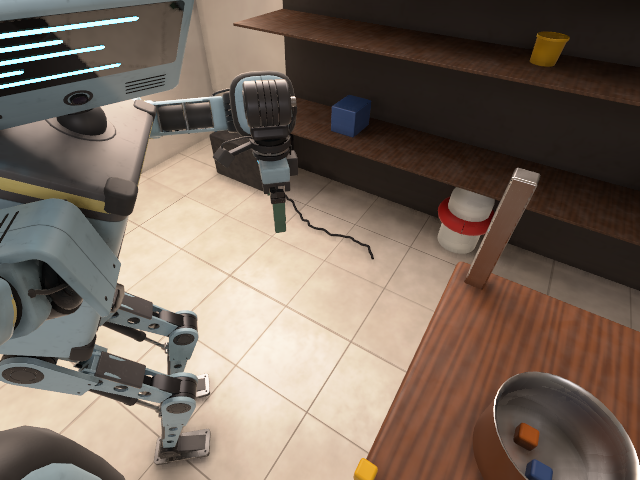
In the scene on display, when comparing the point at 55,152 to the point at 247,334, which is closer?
the point at 55,152

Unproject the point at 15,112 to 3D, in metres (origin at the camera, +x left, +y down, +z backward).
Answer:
(0.406, -0.170, -0.474)

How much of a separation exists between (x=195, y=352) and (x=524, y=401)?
1.36m

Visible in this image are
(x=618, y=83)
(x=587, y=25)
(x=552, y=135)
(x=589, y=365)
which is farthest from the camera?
(x=552, y=135)

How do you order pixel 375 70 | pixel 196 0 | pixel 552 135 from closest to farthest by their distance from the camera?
1. pixel 552 135
2. pixel 375 70
3. pixel 196 0

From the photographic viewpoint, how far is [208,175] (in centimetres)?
267.7

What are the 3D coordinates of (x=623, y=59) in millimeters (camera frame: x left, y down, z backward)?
(-1230, -732, -1443)

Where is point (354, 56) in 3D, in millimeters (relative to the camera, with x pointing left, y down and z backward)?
(-196, -1045, -2027)

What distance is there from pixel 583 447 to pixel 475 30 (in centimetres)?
170.2

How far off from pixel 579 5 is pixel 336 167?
1529 millimetres

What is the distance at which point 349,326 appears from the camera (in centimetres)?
174.4

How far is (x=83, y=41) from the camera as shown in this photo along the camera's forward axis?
1.359 feet

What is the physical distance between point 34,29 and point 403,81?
1.88 m

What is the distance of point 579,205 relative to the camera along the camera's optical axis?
158.2cm

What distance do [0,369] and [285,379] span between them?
100.5 centimetres

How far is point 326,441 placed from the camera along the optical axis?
4.494 feet

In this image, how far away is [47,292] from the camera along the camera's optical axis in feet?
1.42

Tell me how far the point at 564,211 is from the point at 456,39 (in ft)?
3.05

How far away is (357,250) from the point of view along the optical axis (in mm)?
2128

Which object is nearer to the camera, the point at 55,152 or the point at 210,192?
the point at 55,152

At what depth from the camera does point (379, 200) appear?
8.175 feet

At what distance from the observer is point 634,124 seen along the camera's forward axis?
154.3cm

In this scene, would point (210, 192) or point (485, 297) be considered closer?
point (485, 297)
